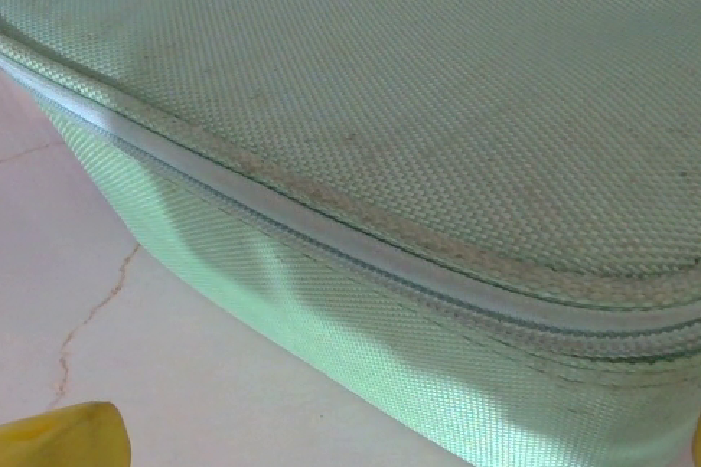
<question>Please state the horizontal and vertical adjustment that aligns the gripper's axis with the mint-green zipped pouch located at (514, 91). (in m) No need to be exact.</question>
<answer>right 0.02 metres, then up 0.05 metres</answer>
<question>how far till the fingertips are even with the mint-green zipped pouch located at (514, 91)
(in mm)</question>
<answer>47 millimetres</answer>
